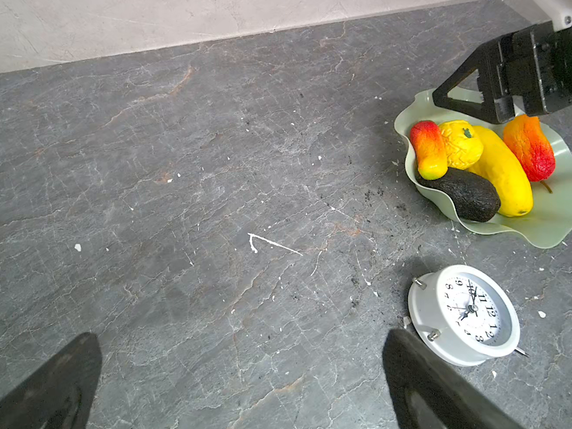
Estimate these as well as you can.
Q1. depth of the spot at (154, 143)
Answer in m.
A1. Around 0.398 m

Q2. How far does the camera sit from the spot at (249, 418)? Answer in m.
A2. Around 0.286 m

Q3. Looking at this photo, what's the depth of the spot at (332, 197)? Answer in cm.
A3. Around 40.9 cm

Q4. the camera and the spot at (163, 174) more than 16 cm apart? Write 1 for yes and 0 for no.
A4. 1

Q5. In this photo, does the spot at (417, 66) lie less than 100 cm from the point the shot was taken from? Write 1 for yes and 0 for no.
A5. 1

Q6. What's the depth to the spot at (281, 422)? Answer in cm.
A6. Around 29.1 cm

